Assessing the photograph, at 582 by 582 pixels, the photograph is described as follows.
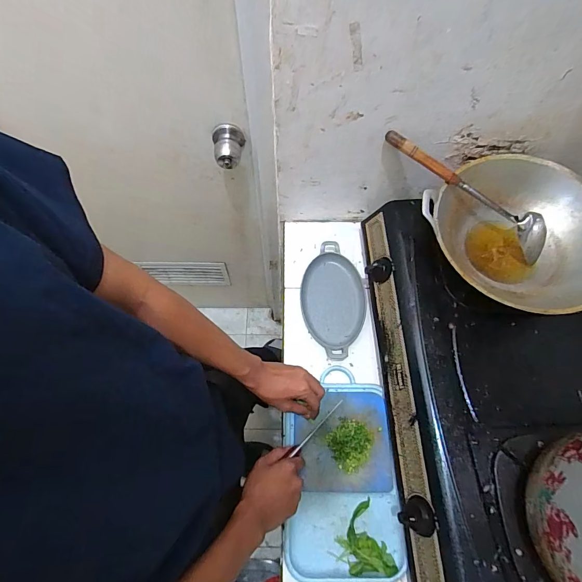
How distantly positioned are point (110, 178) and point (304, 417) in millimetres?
661

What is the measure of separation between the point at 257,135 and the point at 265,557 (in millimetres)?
1326

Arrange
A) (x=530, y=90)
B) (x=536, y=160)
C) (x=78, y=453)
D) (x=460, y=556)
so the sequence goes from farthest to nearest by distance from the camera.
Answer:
(x=536, y=160), (x=530, y=90), (x=460, y=556), (x=78, y=453)

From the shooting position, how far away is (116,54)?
568 mm

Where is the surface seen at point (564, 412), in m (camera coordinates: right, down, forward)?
(0.428, 0.191, 0.549)

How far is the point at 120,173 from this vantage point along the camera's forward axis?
77.5 centimetres

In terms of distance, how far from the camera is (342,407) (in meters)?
0.646

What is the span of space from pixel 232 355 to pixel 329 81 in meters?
0.429

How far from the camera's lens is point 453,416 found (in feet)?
1.806

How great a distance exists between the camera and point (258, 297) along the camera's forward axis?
4.992 feet

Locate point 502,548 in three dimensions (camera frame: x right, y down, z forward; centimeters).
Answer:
(29.2, 35.6, 48.4)

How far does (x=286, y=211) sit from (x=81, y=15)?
468mm

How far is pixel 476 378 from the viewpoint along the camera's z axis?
1.903ft

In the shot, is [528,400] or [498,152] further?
[498,152]

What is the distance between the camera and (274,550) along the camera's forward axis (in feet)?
4.000

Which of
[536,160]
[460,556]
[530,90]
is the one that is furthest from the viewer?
[536,160]

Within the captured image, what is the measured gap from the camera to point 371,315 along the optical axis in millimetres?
747

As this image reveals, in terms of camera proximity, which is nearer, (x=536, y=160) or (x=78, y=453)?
(x=78, y=453)

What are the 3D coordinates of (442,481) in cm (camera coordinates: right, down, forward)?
(22.7, 28.6, 52.4)

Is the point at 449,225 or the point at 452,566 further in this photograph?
the point at 449,225

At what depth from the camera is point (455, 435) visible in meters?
0.540

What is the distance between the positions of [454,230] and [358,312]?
0.244 metres

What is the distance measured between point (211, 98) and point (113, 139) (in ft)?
0.748
